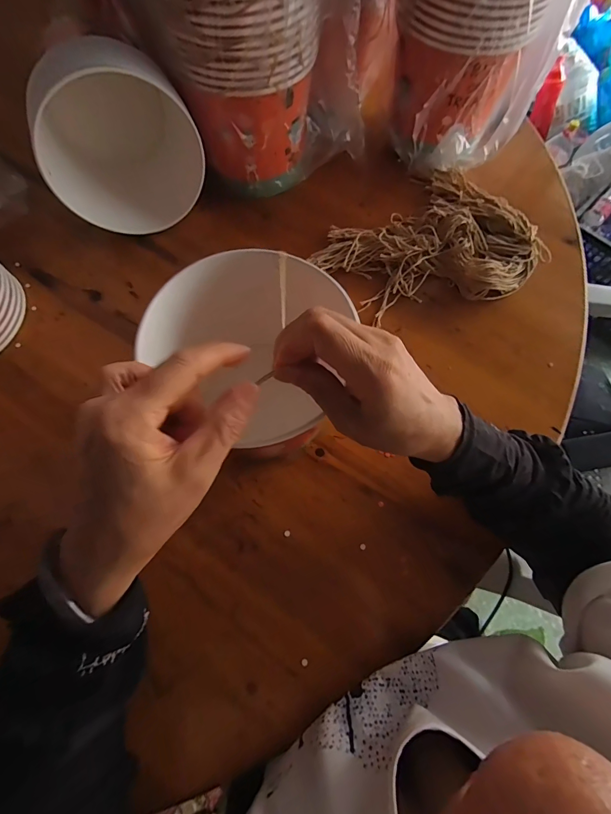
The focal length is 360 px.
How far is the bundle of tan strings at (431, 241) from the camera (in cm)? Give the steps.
Opposite edges: (361, 308), (528, 219)
Actual span: about 23.2 cm
Span in pixels = sqrt((528 - 361)^2 + (308 - 219)^2) = 189 px
Distance from the camera = focal length * actual span / span in pixels = 360 * 23.2 / 189 = 44.2 cm
